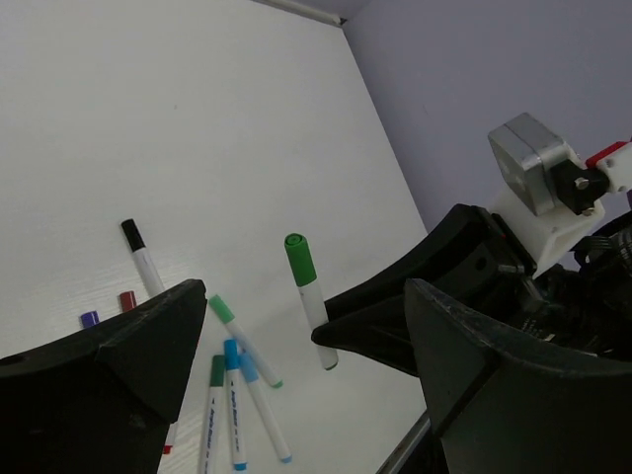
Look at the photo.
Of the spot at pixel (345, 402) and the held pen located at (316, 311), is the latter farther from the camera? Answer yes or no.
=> no
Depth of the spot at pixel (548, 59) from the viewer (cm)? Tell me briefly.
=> Looks like 62.1 centimetres.
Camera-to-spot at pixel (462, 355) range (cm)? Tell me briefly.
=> 9.1 centimetres, roughly.
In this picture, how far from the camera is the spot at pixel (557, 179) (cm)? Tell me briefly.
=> Maybe 18.4 centimetres.
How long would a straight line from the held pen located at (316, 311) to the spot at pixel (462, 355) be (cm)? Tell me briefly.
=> Looks like 14.6 centimetres.
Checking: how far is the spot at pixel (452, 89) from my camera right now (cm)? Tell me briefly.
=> It's 72.3 centimetres away.
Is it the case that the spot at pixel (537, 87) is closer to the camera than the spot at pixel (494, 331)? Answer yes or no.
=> no
